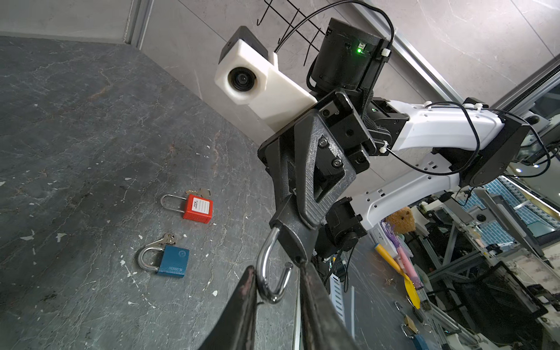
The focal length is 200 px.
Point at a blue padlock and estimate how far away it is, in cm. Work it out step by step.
Location: (172, 267)
Opposite edges: (159, 273), (168, 234)
Apparent span = √((168 − 159)² + (273 − 234)²) = 40 px
Real span ≈ 5.8 cm
Depth = focal length × real span ÷ apparent span = 200 × 5.8 ÷ 40 = 29.0 cm
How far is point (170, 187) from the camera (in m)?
0.367
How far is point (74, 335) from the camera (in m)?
0.194
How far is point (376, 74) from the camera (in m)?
0.221
